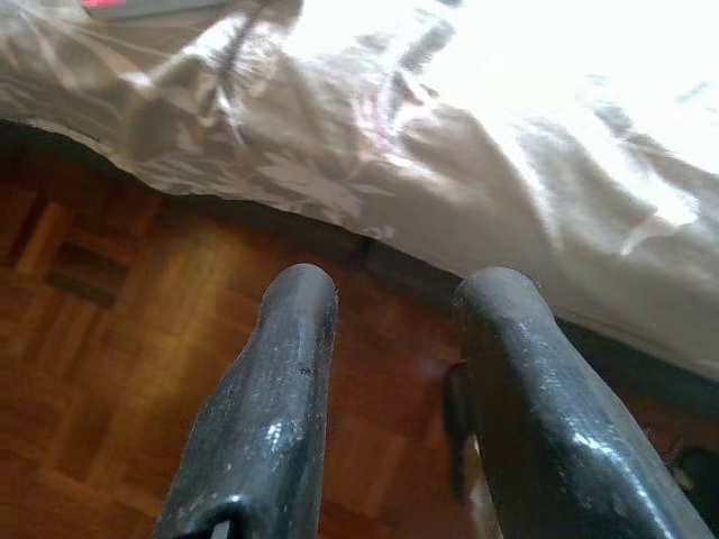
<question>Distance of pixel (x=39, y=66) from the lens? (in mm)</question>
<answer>Looks like 286 mm.</answer>
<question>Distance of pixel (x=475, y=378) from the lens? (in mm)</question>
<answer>Looks like 89 mm.</answer>
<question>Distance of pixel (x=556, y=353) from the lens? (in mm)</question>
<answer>Looks like 66 mm.</answer>
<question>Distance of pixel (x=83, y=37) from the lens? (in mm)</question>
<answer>Looks like 257 mm.</answer>
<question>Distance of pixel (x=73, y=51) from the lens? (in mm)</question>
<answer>Looks like 264 mm.</answer>
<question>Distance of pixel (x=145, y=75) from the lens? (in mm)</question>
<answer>Looks like 260 mm.</answer>
